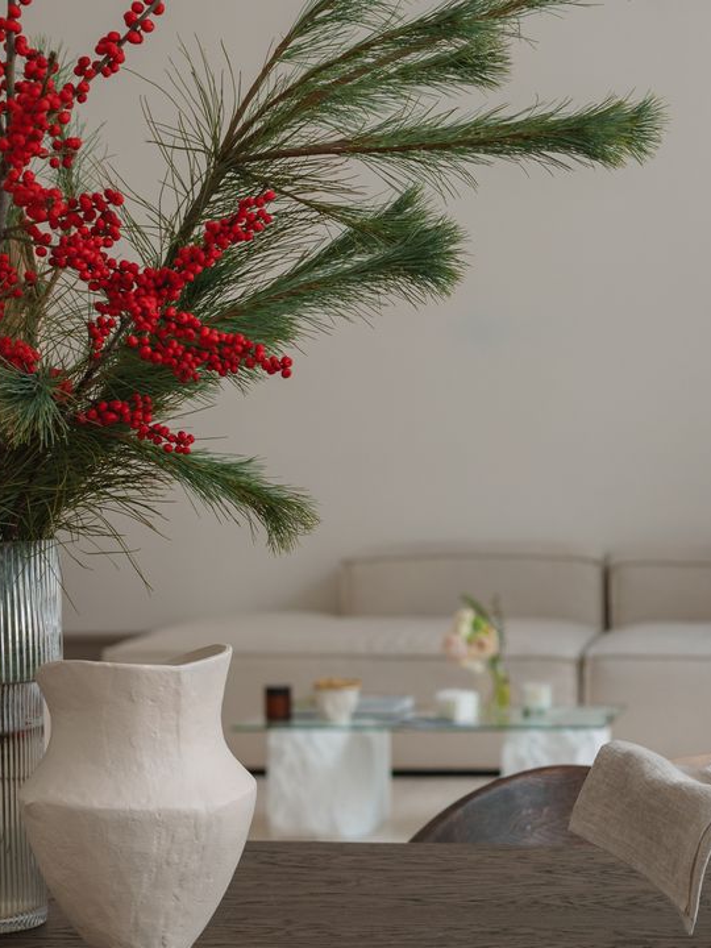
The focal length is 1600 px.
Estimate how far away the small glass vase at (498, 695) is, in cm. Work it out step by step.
Opposite edges: (499, 658), (499, 724)
Physical size ~ 18.1 cm
Size in the image = 724 - 658 = 66 px
Depth = focal length * physical size / size in the image = 1600 * 18.1 / 66 = 438.8 cm
